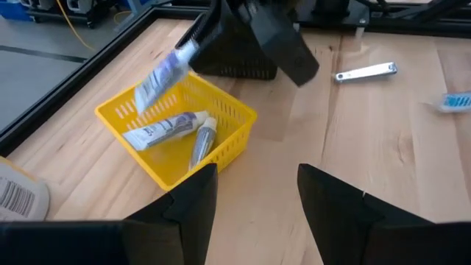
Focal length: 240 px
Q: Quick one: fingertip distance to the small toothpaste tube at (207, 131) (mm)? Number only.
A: 161
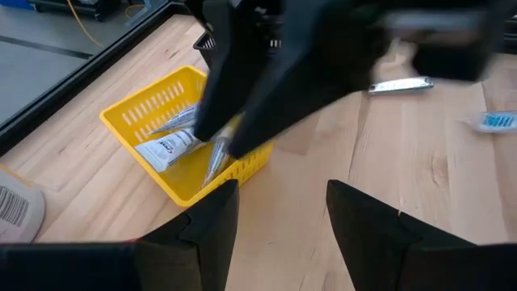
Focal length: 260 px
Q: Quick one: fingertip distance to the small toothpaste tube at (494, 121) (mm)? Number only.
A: 289
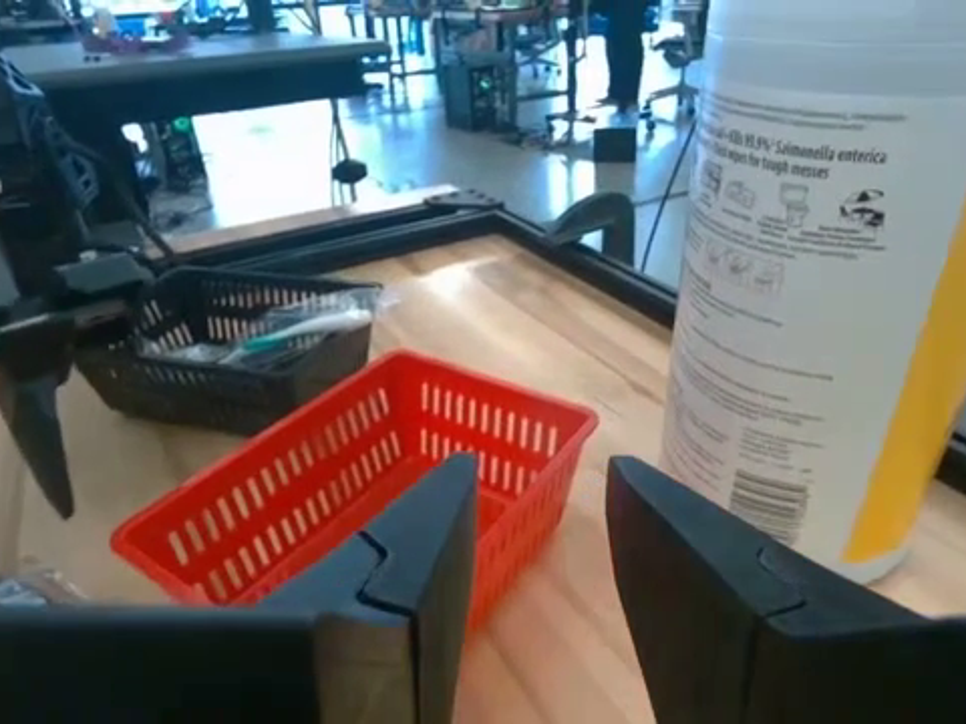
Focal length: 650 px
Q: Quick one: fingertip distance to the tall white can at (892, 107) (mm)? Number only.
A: 137
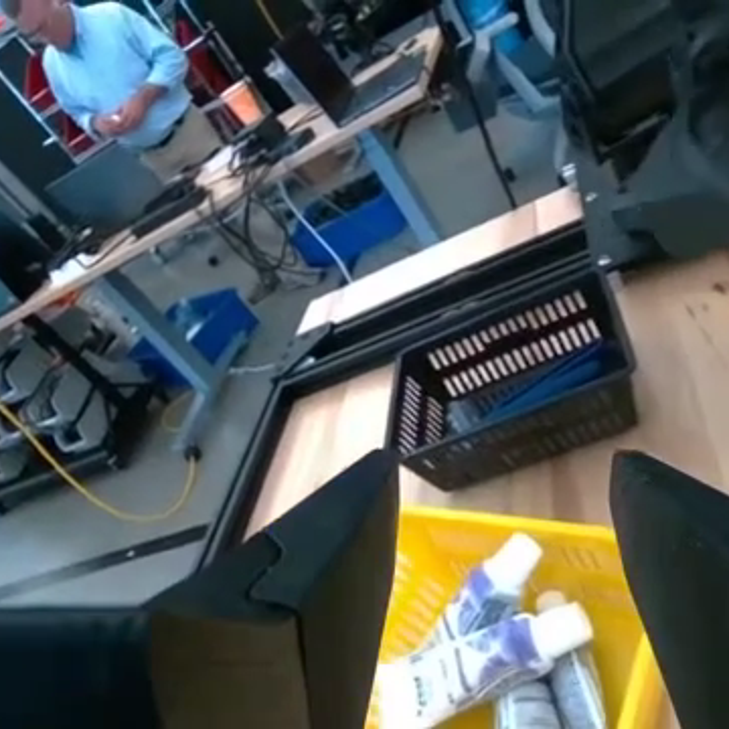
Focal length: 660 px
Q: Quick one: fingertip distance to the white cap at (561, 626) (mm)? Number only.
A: 181
